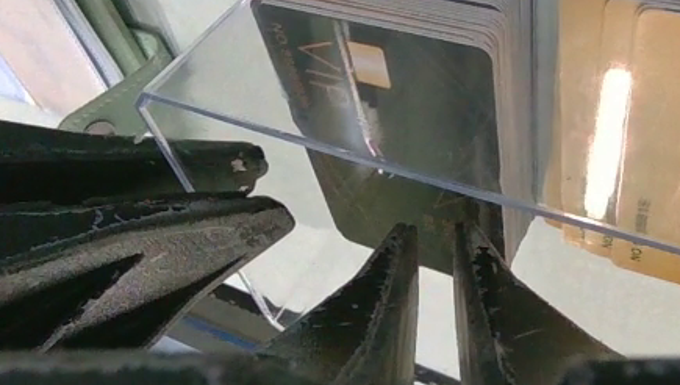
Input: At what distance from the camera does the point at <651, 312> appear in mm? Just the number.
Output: 209
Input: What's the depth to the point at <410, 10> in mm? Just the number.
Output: 131
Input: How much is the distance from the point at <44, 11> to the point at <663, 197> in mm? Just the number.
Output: 198
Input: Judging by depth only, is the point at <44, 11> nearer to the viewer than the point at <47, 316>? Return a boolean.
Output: False
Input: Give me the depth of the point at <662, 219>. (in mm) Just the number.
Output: 147
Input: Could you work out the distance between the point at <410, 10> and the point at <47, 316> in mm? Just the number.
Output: 94
